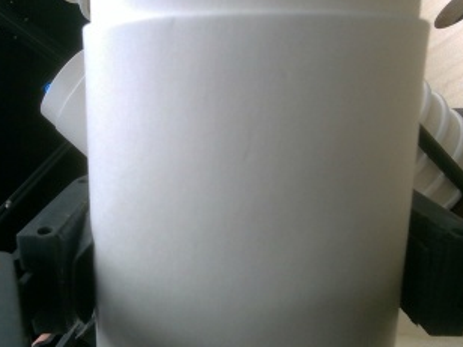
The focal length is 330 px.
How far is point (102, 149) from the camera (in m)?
0.062
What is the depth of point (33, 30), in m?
1.548
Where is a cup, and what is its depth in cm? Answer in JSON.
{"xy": [253, 173], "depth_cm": 5.1}
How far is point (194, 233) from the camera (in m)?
0.055
